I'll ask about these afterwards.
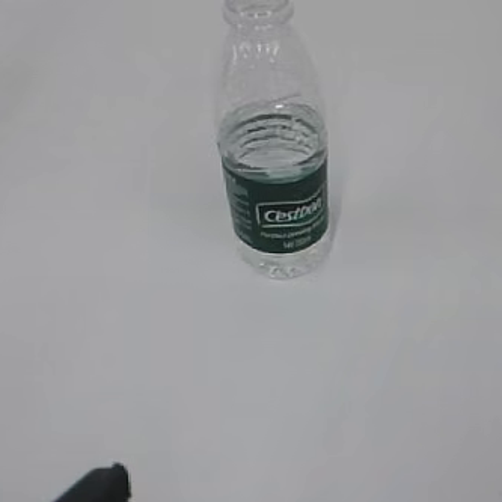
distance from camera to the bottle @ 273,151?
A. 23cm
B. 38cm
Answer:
B
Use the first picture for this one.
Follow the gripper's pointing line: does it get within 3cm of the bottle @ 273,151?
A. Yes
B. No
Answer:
A
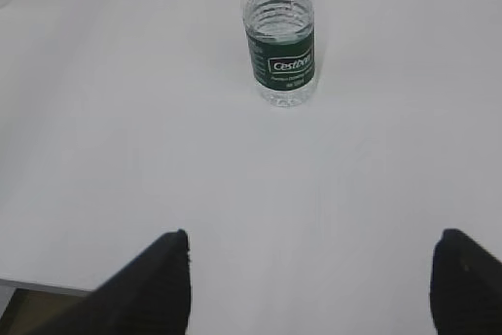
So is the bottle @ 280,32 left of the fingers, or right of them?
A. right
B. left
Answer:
B
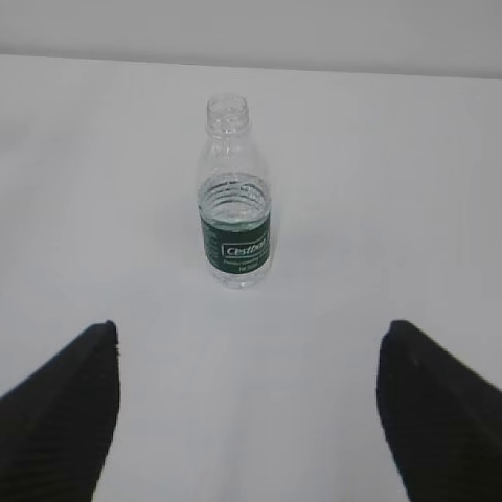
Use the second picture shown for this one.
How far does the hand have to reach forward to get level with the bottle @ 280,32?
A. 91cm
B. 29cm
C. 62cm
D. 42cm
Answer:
B
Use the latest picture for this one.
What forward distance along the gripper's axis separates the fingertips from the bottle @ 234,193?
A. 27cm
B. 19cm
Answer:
A
